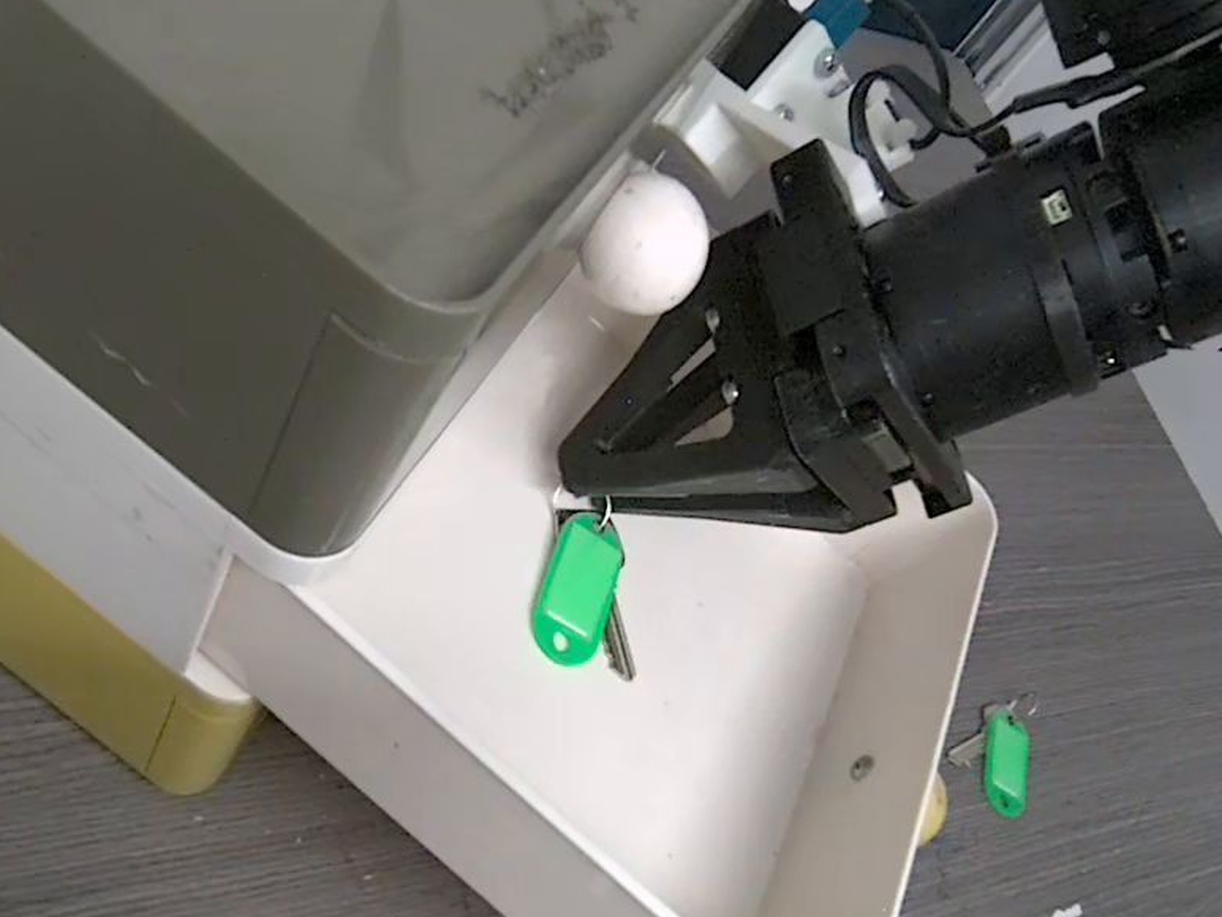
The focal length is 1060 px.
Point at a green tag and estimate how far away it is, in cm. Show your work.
Position in the image: (582, 569)
Endpoints: (559, 665), (596, 516)
Span in pixels = √((596 − 559)² + (665 − 516)²) = 154 px
True span ≈ 4.5 cm
Distance = focal length × true span / span in pixels = 1060 × 4.5 / 154 = 31.0 cm
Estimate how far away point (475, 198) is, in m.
0.173
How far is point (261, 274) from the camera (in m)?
0.158
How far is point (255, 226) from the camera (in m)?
0.152
